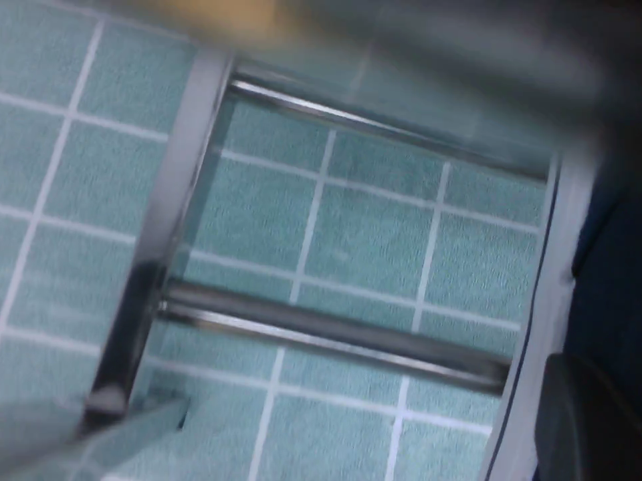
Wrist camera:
The distance between the lens and pixel (3, 83) is 23.4 centimetres.
Pixel (241, 295) and pixel (3, 83) are 12.0 centimetres apart.
The distance between the lens and pixel (241, 295) is 22.0 centimetres.
Along the camera's viewing axis, pixel (276, 105) is 23.6 centimetres out.
Pixel (47, 155) lies at roughly 23.1 centimetres from the camera.
The z-distance from the camera to pixel (328, 224) is 23.4 centimetres.
